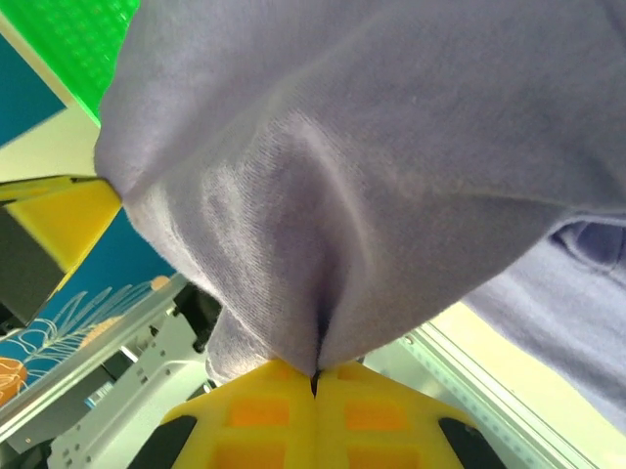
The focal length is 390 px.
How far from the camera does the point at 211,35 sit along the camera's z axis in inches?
5.61

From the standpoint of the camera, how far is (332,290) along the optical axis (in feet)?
0.295

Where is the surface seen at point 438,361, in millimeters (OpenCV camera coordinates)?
(118, 117, 354)

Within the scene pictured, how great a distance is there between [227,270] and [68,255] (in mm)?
115

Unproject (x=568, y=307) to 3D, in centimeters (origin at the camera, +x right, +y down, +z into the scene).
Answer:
(9.8, 2.8, 14.4)

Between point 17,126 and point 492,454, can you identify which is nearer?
point 492,454

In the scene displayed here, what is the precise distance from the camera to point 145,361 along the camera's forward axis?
1.213ft

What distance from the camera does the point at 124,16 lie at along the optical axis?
0.245 m

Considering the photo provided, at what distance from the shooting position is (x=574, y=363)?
0.507ft

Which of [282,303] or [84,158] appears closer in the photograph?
[282,303]

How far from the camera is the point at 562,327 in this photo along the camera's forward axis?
6.12 inches

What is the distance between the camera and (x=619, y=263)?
0.097 m

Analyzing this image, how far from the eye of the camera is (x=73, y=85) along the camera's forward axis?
24.2 centimetres

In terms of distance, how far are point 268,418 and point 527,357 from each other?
0.619ft

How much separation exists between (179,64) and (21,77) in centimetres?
40.7

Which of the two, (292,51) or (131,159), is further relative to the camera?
(131,159)

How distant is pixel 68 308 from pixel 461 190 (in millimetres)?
689
